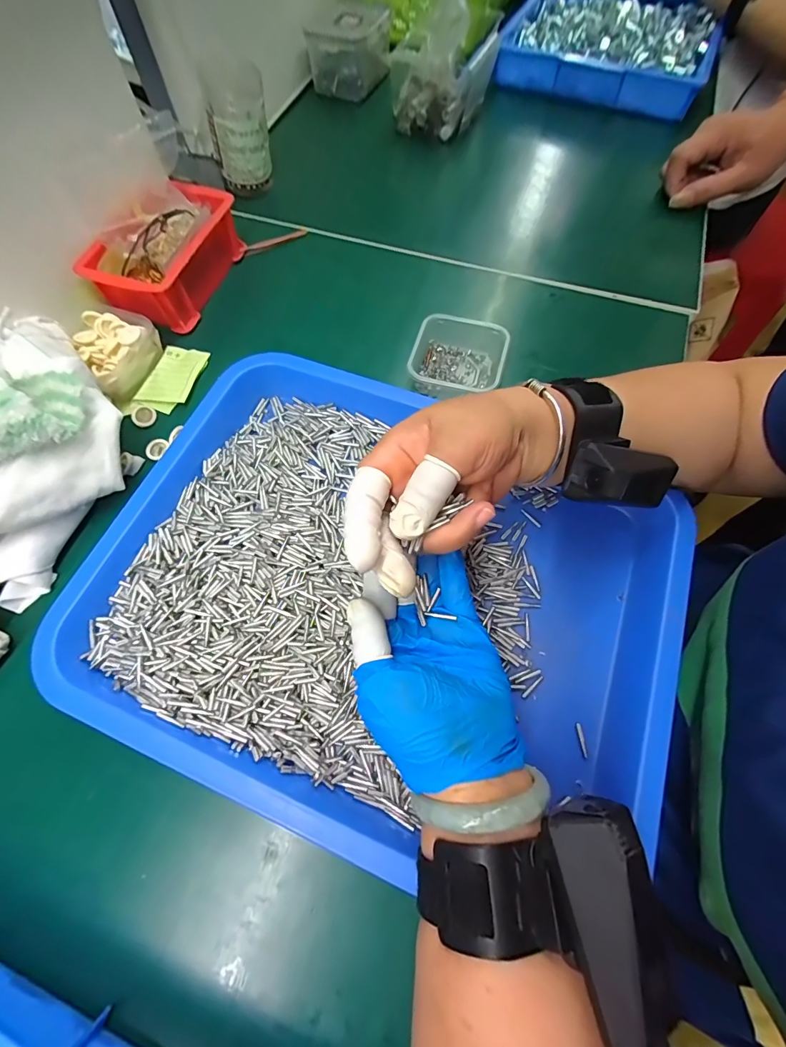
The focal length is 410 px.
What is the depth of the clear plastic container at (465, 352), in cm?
36.8
